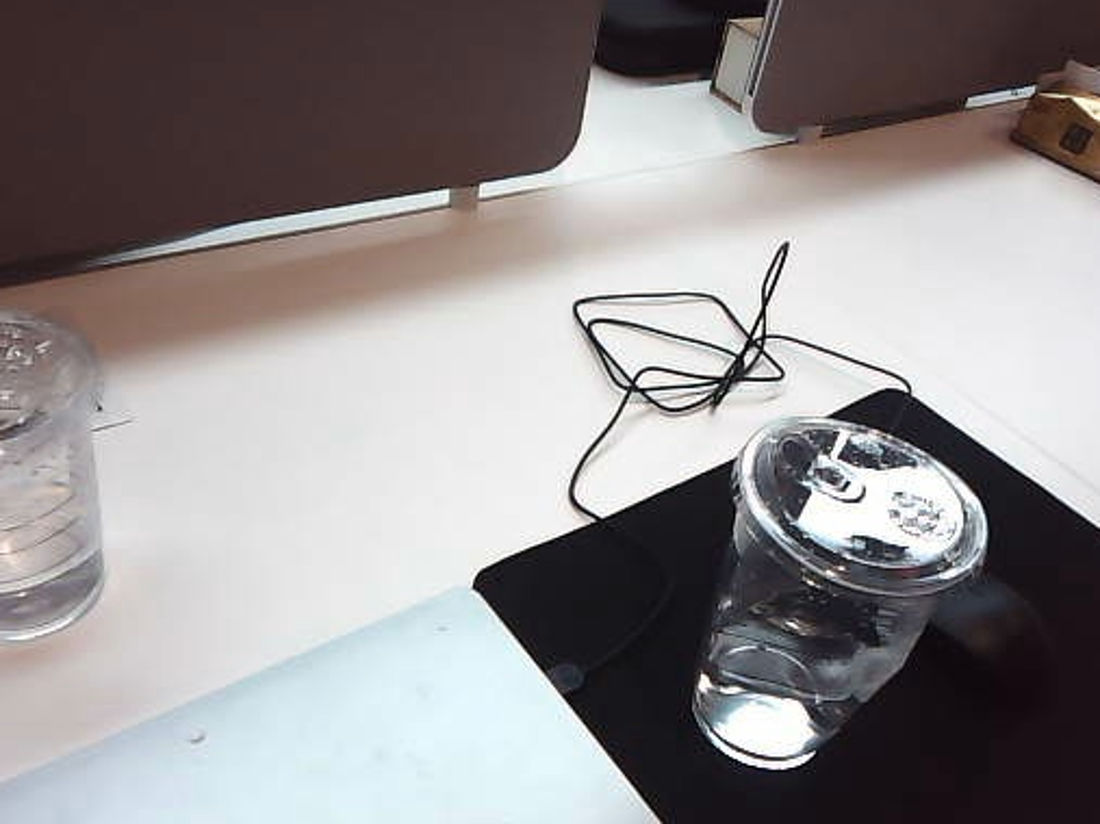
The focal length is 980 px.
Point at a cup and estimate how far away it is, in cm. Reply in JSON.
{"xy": [855, 528], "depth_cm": 35.6}
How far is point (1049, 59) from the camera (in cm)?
113.5
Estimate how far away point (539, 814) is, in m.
0.400
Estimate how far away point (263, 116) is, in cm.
63.3
